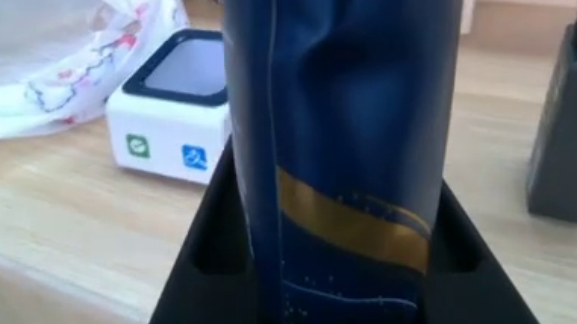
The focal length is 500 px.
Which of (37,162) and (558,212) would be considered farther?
(37,162)

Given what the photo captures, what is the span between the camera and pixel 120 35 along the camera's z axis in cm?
56.3

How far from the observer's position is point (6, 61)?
0.543 metres

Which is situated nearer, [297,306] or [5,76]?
[297,306]

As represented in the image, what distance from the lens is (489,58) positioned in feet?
1.533

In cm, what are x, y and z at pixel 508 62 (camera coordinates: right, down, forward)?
(20.4, -9.2, 45.9)

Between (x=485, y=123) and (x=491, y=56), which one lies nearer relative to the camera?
(x=485, y=123)

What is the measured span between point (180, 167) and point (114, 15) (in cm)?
34.1

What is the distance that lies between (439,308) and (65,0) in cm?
62.7

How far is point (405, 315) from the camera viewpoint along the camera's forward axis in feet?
0.239

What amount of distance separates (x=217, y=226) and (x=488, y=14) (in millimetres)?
537

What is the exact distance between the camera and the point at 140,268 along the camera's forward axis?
0.304m

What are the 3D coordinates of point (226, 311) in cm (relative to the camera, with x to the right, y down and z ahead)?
(-0.9, 2.2, 7.4)

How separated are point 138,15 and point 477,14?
380 mm

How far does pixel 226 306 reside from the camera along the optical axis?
74 mm

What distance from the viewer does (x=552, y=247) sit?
11.51 inches

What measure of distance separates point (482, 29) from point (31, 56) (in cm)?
49.9

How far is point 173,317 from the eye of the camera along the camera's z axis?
7.2 cm

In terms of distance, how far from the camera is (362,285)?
69 millimetres

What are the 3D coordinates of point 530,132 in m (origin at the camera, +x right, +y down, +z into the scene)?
(0.183, -0.022, 0.375)

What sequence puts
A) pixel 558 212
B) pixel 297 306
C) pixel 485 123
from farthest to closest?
pixel 485 123 → pixel 558 212 → pixel 297 306

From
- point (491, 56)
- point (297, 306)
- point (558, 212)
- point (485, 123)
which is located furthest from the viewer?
point (491, 56)

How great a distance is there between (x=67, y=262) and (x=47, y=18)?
401 millimetres
